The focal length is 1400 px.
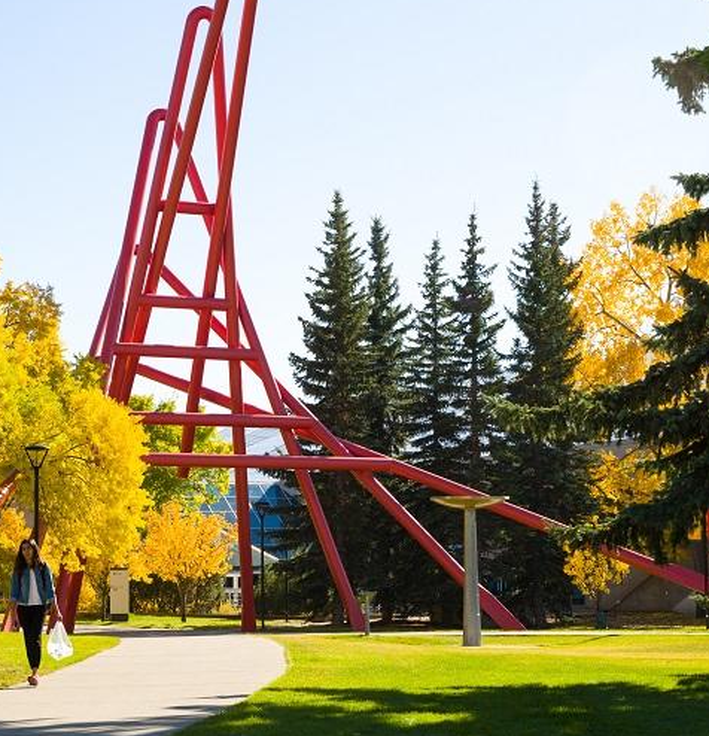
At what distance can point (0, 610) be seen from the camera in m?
64.1

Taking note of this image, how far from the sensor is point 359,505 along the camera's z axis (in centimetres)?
5257

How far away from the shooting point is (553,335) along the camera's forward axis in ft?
175

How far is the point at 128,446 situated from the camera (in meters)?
31.3

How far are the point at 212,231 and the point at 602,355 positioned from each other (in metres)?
11.3

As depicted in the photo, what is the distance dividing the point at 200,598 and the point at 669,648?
125 ft

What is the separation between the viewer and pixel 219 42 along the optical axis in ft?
124

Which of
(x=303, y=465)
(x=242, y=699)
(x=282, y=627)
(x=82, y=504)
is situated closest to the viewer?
(x=242, y=699)

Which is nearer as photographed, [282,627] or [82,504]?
[82,504]

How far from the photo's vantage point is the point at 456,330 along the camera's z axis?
181 feet

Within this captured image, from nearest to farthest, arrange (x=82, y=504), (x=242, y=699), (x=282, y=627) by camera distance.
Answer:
(x=242, y=699)
(x=82, y=504)
(x=282, y=627)

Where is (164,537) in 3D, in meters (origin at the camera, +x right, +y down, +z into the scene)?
(-7.47, 6.65, 55.06)

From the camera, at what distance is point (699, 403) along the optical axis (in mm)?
13965

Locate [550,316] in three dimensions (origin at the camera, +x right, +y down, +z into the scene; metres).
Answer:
(7.40, -1.94, 53.30)

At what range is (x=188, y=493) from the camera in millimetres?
61102

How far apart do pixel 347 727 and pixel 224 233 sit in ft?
96.8

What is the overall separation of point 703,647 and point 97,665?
14.8m

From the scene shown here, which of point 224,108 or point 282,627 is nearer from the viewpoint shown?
point 224,108

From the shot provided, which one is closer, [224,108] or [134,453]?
[134,453]

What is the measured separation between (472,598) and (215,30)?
53.5ft

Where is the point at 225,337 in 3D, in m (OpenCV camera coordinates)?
(-4.04, -0.96, 43.95)

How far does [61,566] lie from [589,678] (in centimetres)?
2197

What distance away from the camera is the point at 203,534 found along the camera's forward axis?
186 feet
